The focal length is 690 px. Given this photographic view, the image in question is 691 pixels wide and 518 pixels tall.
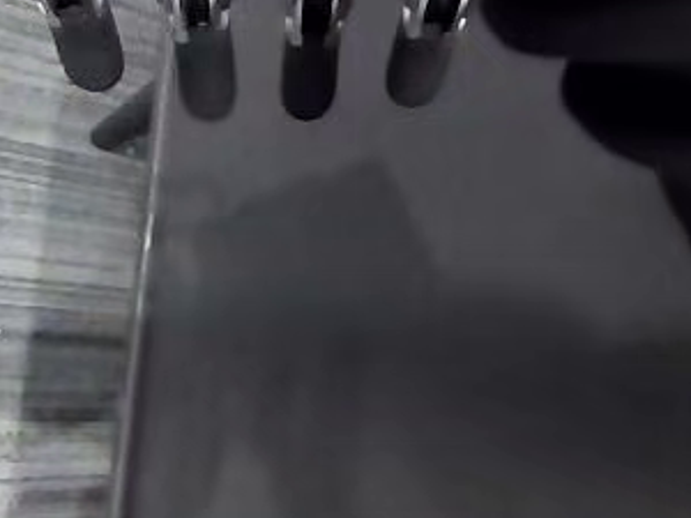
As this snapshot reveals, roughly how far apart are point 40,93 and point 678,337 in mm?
541

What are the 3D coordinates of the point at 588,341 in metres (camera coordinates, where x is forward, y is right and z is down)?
(0.157, 0.054, 0.018)

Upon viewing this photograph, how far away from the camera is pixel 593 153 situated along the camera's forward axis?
160 mm

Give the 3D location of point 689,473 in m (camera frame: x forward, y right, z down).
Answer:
(0.136, 0.065, 0.040)

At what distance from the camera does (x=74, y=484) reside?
60.1 cm

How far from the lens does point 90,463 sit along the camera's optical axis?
60.7 cm

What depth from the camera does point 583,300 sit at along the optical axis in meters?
0.159

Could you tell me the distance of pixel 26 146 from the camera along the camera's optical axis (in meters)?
0.552

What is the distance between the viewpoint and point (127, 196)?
60.4cm

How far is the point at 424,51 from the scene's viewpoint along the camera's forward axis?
0.442ft

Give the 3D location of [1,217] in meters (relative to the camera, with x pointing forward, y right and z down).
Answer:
(0.548, -0.273, -0.034)

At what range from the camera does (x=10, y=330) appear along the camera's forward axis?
1.834 ft

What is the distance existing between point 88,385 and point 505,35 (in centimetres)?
59.3

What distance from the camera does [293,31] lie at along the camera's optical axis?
0.486ft
